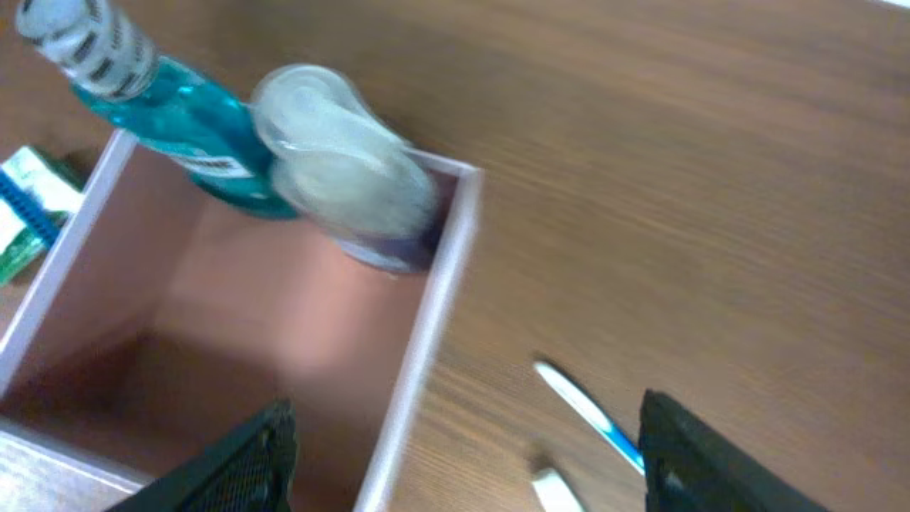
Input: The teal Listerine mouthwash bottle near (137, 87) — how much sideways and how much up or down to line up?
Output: Approximately 12.9 centimetres left and 5.6 centimetres up.
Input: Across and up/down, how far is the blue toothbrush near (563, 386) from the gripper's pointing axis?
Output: Shift 7.0 centimetres right and 12.5 centimetres down.
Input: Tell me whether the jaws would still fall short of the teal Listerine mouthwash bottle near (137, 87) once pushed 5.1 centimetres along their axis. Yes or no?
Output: yes
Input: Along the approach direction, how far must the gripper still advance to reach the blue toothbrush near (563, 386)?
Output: 15.9 centimetres from the fingertips.
